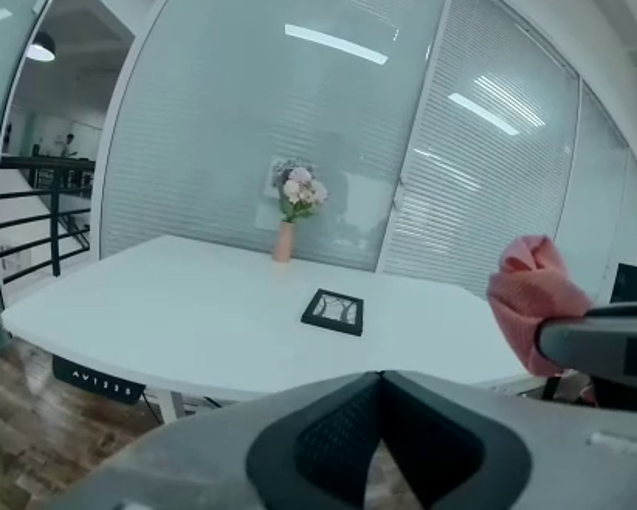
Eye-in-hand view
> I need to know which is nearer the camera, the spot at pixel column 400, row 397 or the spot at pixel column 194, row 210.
spot at pixel column 400, row 397
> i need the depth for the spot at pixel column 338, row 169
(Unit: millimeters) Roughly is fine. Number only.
786
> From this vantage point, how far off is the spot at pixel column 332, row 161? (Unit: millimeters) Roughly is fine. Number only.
778
